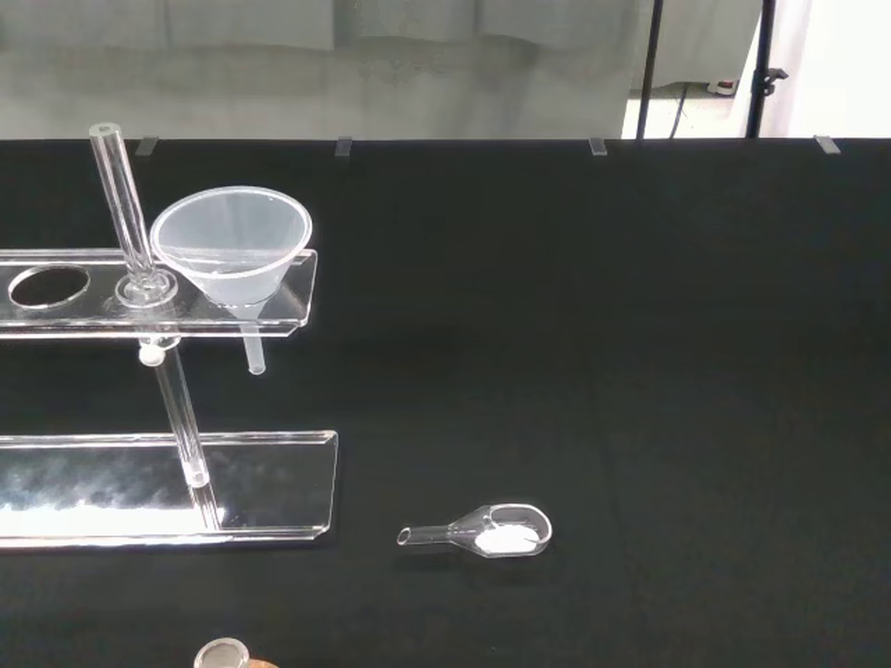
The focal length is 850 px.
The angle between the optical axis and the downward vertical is 50°.
